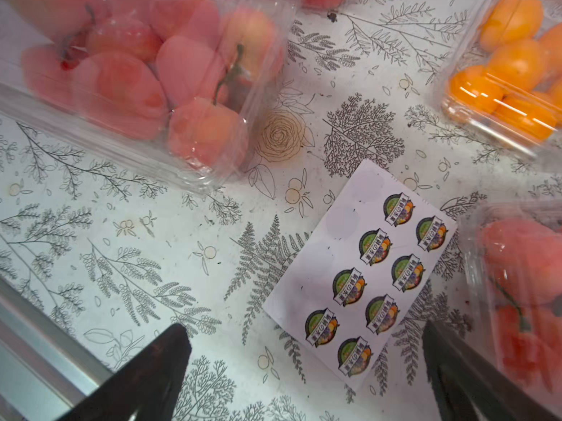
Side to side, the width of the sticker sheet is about 7.5 cm.
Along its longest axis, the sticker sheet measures 11.8 cm.
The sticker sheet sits 15.6 cm from the camera.
